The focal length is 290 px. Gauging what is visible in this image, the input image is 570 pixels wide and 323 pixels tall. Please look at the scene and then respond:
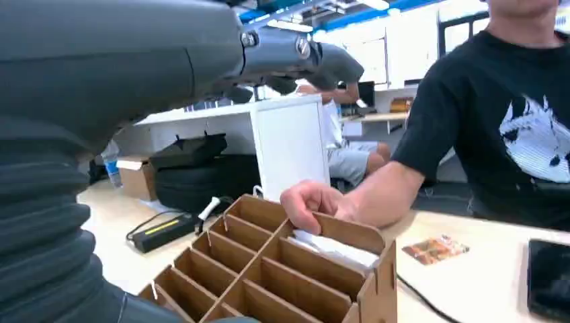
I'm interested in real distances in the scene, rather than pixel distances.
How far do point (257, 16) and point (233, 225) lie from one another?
4.857 m

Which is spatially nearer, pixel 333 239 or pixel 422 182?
pixel 333 239

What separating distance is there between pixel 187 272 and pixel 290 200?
0.488 ft

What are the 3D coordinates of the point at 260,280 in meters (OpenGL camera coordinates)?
(-0.026, -0.104, -0.254)

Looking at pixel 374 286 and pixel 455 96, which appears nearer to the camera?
pixel 374 286

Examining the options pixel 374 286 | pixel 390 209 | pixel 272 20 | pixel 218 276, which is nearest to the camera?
pixel 374 286

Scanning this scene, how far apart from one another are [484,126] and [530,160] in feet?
0.320

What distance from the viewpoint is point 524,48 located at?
19.93 inches

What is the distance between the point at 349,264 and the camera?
21.6 cm

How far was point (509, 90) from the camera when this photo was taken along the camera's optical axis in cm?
51.6

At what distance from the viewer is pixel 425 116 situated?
0.553m

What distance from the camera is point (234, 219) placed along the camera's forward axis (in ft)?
1.046

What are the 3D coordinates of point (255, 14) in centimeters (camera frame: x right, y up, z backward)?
(-53.9, 234.0, -451.0)

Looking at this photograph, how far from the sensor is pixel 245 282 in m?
0.240

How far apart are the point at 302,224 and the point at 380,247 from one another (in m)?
0.072

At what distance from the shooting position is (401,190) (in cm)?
50.2

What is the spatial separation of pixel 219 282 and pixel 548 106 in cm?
60.3

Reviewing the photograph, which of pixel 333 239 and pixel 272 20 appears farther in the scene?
pixel 272 20

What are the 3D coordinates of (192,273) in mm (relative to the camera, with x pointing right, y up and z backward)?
(-107, -121, -314)

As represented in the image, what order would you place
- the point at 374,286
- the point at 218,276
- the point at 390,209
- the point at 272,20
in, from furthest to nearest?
the point at 272,20
the point at 390,209
the point at 218,276
the point at 374,286

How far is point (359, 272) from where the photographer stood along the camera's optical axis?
20.3 centimetres

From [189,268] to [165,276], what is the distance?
0.082ft

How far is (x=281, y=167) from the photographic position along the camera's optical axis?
0.543 m
